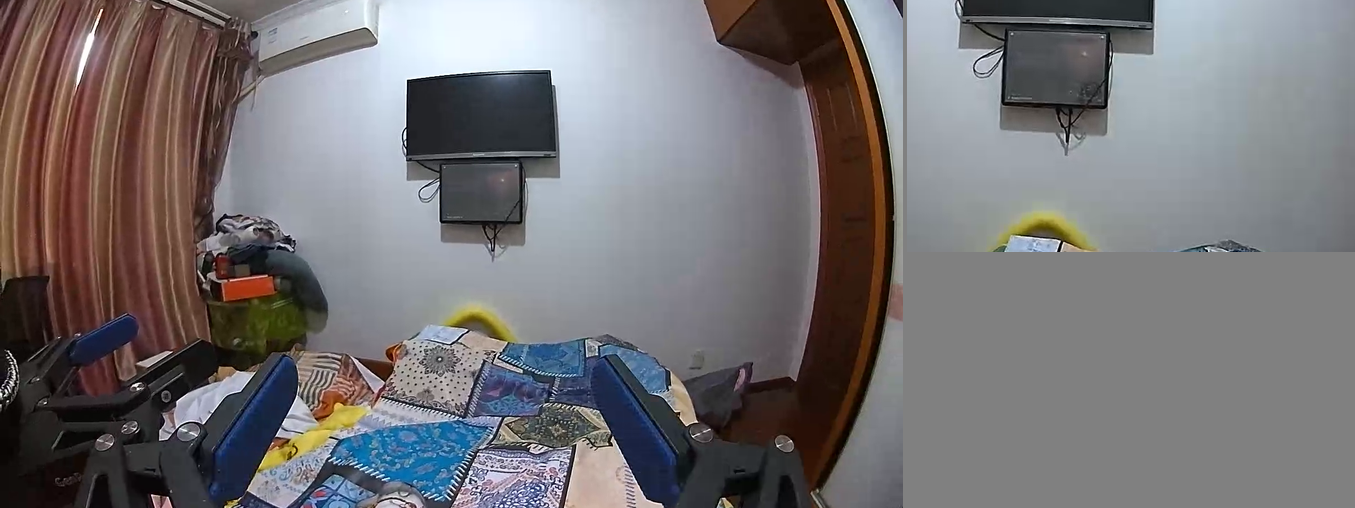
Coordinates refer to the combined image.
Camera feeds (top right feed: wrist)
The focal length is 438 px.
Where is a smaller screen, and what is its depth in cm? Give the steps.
Position in the image: (1055, 68)
Opposite edges: (1003, 66), (1107, 70)
Span in the image = √((1107 - 1003)² + (70 - 66)²) = 104 px
Physical span ≈ 39.2 cm
Depth = focal length · physical span / span in the image = 438 · 39.2 / 104 = 165.1 cm
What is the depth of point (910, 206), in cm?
168.7
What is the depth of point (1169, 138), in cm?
172.3
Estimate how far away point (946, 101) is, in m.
1.66
